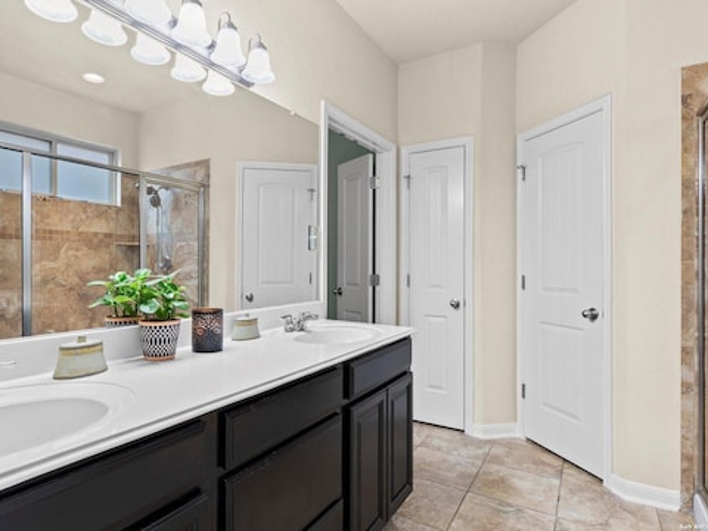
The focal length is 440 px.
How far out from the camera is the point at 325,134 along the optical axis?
245 centimetres

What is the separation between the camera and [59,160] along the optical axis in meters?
1.17

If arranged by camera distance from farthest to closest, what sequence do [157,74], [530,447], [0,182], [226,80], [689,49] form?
[530,447] > [689,49] > [226,80] > [157,74] > [0,182]

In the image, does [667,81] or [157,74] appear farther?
[667,81]

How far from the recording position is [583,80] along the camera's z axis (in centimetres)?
266

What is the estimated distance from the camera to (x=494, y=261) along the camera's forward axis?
3.12m

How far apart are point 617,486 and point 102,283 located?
264 cm

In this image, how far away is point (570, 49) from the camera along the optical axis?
2749mm

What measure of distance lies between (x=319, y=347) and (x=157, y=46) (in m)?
1.23

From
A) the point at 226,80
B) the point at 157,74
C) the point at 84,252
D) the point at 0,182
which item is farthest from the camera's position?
the point at 226,80

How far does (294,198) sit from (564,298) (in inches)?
69.5

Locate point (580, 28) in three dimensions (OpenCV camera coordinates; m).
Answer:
(1.30, -1.38, 2.67)

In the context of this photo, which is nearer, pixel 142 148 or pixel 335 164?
pixel 142 148

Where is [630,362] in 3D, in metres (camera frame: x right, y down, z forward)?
(1.42, 0.50, 2.41)

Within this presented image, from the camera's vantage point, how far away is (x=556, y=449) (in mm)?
2813

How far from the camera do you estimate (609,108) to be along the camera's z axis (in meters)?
2.49

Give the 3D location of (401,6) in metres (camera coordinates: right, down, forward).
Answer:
(0.28, -1.56, 2.67)

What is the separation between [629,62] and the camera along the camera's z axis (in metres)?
2.39

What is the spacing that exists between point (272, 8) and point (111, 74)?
102 centimetres

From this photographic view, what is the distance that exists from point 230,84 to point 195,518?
1596mm

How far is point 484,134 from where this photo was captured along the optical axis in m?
3.11

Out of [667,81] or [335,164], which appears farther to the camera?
[335,164]

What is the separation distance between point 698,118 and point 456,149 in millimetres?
1307
